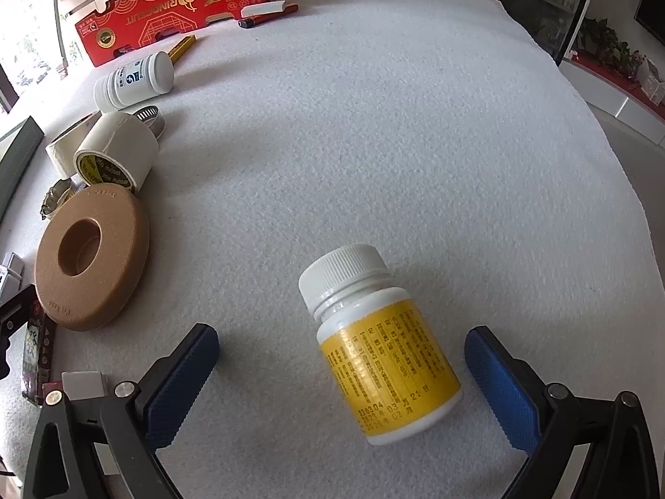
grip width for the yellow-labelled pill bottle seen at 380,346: 3.2 cm
